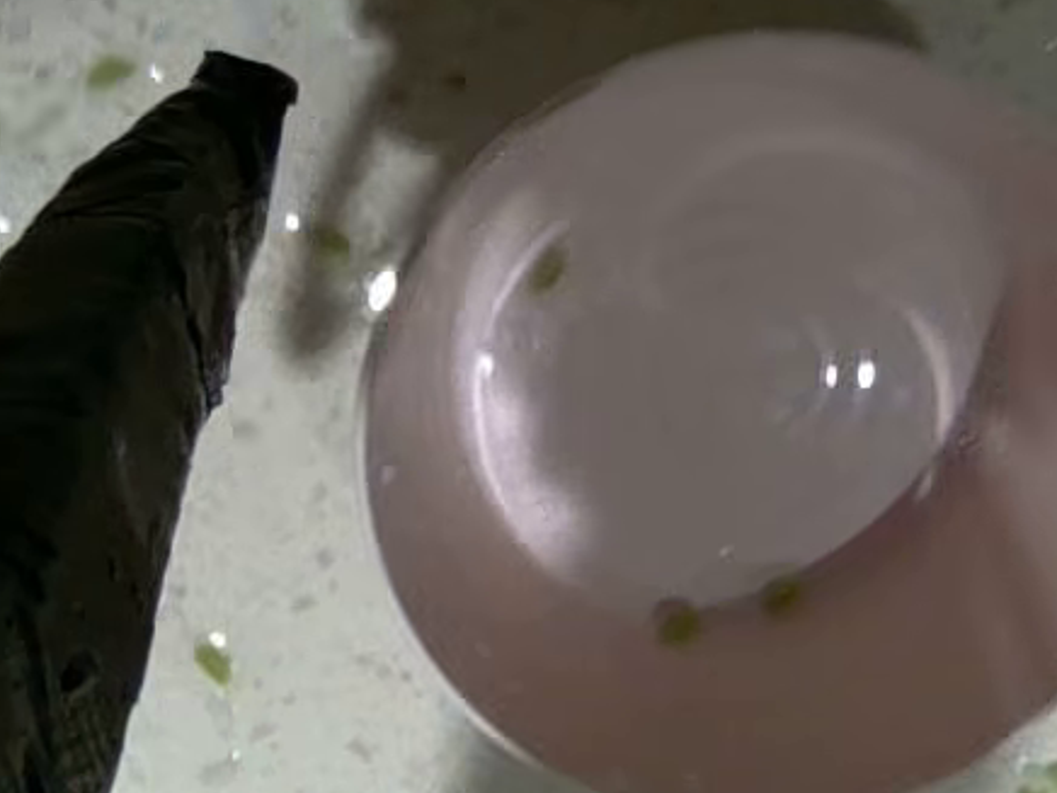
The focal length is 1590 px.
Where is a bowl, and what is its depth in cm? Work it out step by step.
Pixel: (776, 364)
Edges: (592, 785), (947, 75)
Apparent span = √((947 − 592)² + (785 − 75)²) = 794 px
Real span ≈ 12.8 cm
Depth = focal length × real span ÷ apparent span = 1590 × 12.8 ÷ 794 = 25.6 cm
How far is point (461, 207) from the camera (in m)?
0.259
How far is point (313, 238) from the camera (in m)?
0.274
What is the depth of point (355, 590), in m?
0.281
